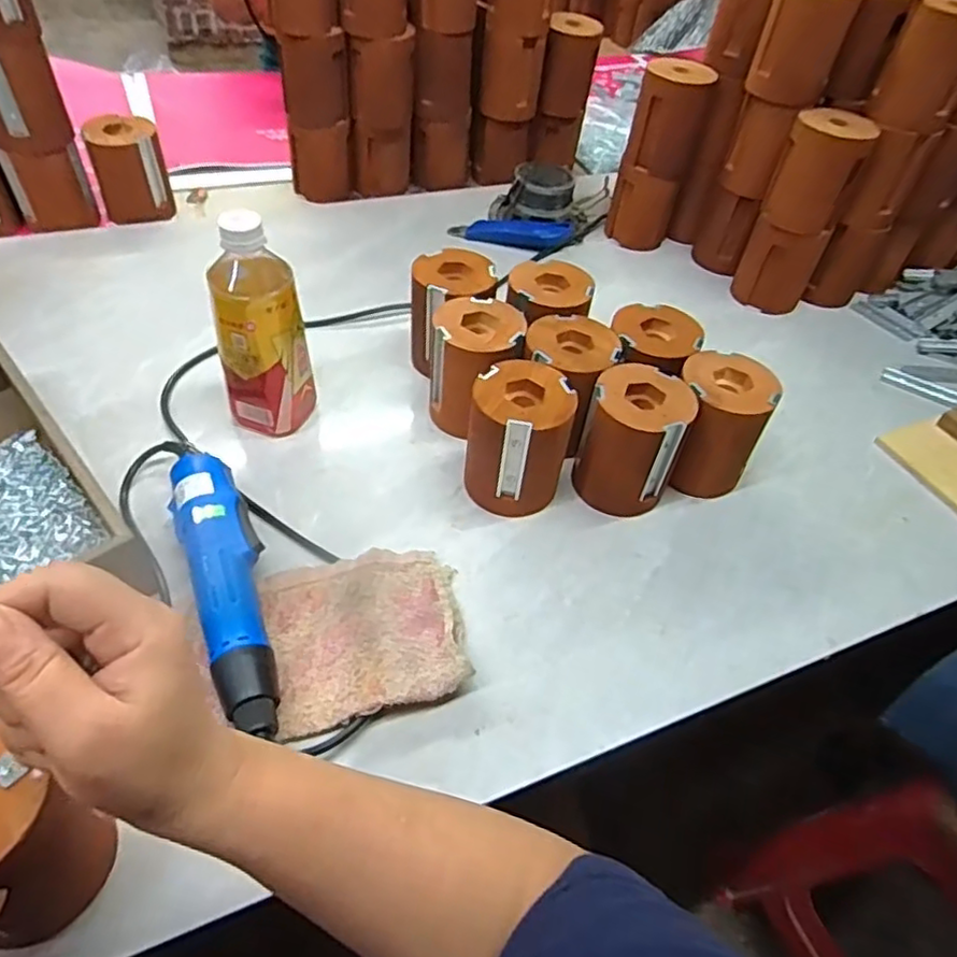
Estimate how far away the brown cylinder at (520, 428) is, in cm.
53.6
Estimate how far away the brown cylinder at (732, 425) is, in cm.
56.7
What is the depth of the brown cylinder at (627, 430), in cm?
54.8
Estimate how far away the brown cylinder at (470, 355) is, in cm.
59.4
